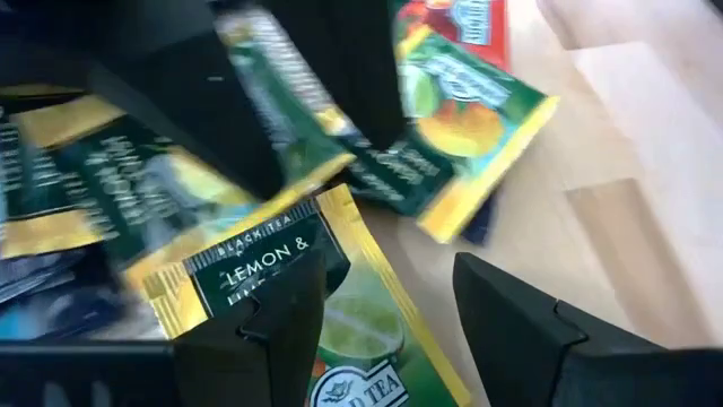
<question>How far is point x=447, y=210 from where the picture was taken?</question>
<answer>124 millimetres</answer>
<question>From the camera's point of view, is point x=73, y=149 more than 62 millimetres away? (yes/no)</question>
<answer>yes</answer>
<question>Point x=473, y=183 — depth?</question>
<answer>128 millimetres</answer>
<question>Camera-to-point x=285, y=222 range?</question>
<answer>117 millimetres</answer>
